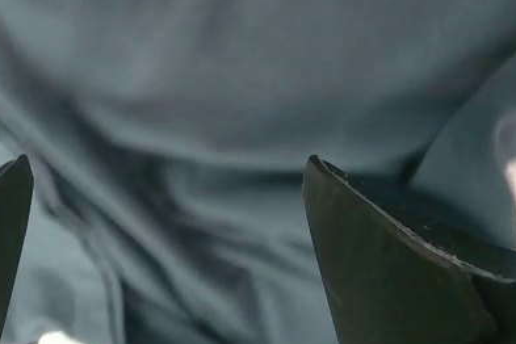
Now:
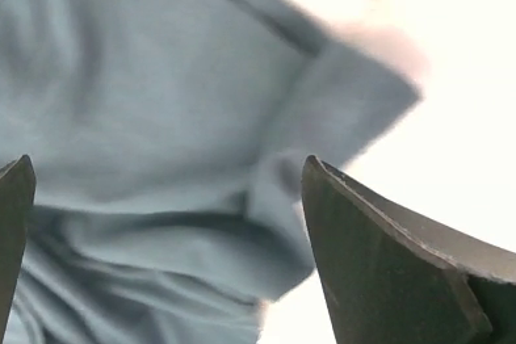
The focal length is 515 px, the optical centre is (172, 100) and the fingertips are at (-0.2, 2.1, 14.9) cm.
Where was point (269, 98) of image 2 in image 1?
[479, 36]
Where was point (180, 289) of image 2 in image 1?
[295, 256]
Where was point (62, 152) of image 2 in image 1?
[179, 87]
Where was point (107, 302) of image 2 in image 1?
[200, 261]
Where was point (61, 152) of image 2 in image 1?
[177, 87]
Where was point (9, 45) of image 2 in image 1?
out of view
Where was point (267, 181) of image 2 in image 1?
[451, 145]
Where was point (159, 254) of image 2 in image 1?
[278, 215]
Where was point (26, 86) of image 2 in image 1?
out of view
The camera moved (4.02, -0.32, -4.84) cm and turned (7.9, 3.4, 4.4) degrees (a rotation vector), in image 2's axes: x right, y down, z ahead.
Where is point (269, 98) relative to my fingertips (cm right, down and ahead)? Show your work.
In image 1: (479, 36)
Lens distortion: small
Corrected for the turn = (479, 36) rotated by (-7.9, -3.4, -4.4) degrees = (433, 87)
Disparity in x = 433 - 269 = 164 px
Pixels from centre = 433 - 172 = 261 px
Depth = (focal length * move right - pixels from centre * move ahead) / disparity = (515 * 4.02 - 261 * (-4.84)) / 164 = (2070.3 - (-1263.24)) / 164 = 3333.54 / 164 = 20.3 cm
Right of the camera = (x - centre x) * depth / focal length = (269 - 172) * 20.3 / 515 = 3.8 cm
Down from the camera = (y - centre y) * depth / focal length = (98 - 100) * 20.3 / 515 = -0.1 cm
From the fingertips = (right, down, depth) - fingertips = (3.8, -0.1, 20.3) - (-0.2, 2.1, 14.9) = (4.0, -2.2, 5.4) cm
Between the fingers? no
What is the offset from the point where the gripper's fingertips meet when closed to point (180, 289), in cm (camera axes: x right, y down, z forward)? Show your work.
In image 1: (295, 256)
Lens distortion: small
Corrected for the turn = (295, 256) rotated by (-7.9, -3.4, -4.4) degrees = (283, 325)
Disparity in x = 283 - 180 = 103 px
Pixels from centre = 283 - 172 = 111 px
Depth = (focal length * move right - pixels from centre * move ahead) / disparity = (515 * 4.02 - 111 * (-4.84)) / 103 = (2070.3 - (-537.24)) / 103 = 2607.54 / 103 = 25.3 cm
Right of the camera = (x - centre x) * depth / focal length = (180 - 172) * 25.3 / 515 = 0.4 cm
Down from the camera = (y - centre y) * depth / focal length = (289 - 100) * 25.3 / 515 = 9.3 cm
From the fingertips = (right, down, depth) - fingertips = (0.4, 9.3, 25.3) - (-0.2, 2.1, 14.9) = (0.6, 7.2, 10.4) cm
Between the fingers? no
